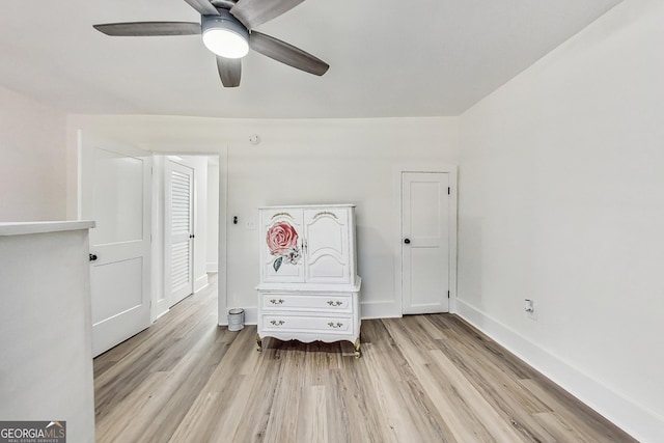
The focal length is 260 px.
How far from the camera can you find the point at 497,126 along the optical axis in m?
2.47

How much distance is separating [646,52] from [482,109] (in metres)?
1.30

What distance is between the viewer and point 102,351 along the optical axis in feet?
7.67

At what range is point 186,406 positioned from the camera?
1.70 m

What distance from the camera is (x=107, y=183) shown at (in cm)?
238

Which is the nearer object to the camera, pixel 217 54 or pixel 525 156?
pixel 217 54

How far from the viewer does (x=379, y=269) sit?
3088 mm

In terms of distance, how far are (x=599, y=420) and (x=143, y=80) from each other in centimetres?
397

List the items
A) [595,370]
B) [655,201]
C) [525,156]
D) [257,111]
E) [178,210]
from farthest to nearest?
[178,210]
[257,111]
[525,156]
[595,370]
[655,201]

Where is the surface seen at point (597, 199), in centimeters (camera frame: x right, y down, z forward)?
(166, -14, 164)

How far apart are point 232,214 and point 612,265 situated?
316cm

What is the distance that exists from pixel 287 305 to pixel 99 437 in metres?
1.35

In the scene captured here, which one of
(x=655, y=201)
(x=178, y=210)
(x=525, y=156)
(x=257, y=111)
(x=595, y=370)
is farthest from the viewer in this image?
(x=178, y=210)

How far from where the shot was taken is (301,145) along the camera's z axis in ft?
9.94

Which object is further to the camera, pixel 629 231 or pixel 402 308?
pixel 402 308

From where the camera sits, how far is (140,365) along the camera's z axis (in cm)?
216

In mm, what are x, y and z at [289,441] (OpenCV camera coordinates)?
(-231, 1208, 1438)

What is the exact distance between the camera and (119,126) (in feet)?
9.43

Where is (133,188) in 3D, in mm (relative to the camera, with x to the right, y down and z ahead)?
(-2011, -336, 2652)

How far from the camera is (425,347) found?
2.42 meters

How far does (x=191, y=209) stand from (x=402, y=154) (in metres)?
3.06

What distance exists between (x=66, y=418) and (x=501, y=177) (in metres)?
3.09

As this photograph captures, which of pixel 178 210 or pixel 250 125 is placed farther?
pixel 178 210
